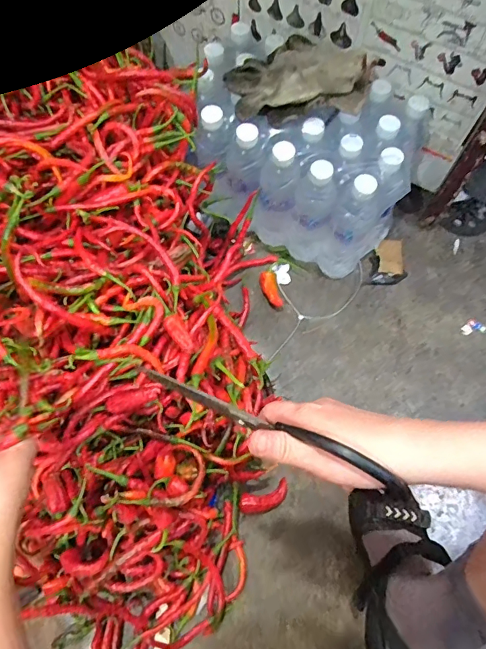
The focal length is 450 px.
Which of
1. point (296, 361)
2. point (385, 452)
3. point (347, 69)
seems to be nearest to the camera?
point (385, 452)

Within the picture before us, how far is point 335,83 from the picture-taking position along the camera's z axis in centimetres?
62.2

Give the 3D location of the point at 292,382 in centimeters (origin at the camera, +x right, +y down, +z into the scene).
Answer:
(7.9, 9.4, 72.5)

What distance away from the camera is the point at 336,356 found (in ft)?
2.41

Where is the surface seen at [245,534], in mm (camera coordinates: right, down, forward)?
(4, 305, 651)

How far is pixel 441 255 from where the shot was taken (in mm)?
808

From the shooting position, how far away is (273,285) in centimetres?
77.2

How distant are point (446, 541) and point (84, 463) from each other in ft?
1.72

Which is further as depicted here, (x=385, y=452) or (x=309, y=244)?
(x=309, y=244)

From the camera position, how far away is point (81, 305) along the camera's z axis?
1.836 ft

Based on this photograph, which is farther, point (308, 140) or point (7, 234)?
point (308, 140)

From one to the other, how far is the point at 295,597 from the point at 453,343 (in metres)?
0.46

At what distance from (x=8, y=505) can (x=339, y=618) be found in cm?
49.6

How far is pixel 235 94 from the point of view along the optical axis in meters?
0.66

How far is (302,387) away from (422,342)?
22.5 centimetres

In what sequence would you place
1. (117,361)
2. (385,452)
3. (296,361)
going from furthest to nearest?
1. (296,361)
2. (117,361)
3. (385,452)

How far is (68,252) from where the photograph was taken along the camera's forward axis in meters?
0.56

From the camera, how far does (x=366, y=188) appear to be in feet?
1.98

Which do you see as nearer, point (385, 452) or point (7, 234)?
point (385, 452)

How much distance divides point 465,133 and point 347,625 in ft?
2.42

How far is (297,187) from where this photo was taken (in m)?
0.66

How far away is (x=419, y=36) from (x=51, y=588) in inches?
34.66

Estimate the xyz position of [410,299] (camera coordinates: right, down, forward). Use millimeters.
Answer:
(290, -43, 777)
